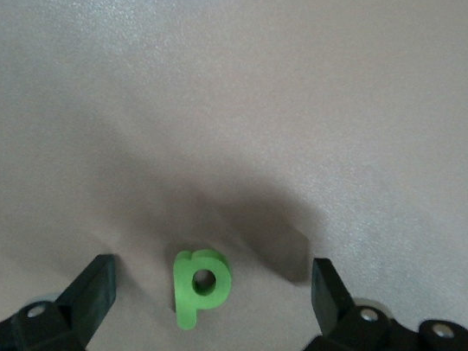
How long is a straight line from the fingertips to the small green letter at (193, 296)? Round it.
Approximately 2 cm

